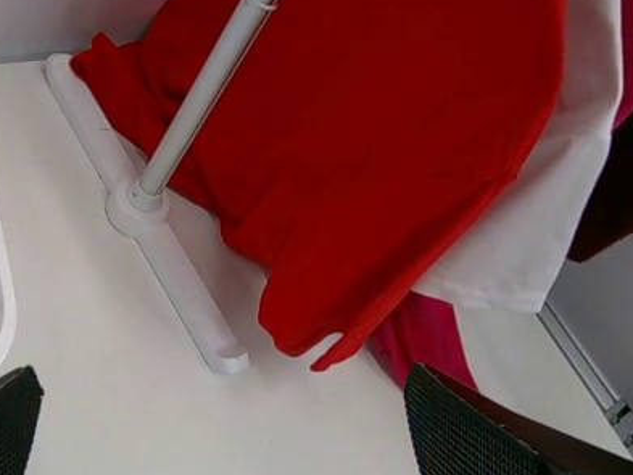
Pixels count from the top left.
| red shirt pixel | column 384, row 121 |
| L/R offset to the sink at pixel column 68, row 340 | Not in frame. |
